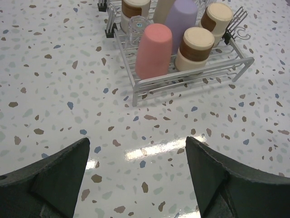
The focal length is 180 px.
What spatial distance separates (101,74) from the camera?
0.452 m

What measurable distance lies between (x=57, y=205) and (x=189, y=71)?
33.7 centimetres

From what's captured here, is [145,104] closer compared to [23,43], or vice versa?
[145,104]

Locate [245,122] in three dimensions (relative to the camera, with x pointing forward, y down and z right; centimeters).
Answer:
(44.3, 3.1, 24.7)

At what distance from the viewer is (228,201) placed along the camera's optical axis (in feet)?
0.242

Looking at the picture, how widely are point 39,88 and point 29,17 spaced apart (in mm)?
248

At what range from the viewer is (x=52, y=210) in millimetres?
87

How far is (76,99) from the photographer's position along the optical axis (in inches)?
16.34

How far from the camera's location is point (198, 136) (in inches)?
16.27

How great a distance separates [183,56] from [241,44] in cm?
30.0

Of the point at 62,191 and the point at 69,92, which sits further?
the point at 69,92

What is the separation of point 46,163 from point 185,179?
0.329 m

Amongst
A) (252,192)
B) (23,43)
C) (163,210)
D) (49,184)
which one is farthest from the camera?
(23,43)

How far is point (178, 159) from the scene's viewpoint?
0.385 metres

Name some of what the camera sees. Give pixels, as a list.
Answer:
- rack (194, 77)

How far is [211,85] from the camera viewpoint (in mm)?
480

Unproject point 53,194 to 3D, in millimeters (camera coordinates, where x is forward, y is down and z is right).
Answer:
(88, 42, -47)

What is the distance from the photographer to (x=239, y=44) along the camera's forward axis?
562 mm
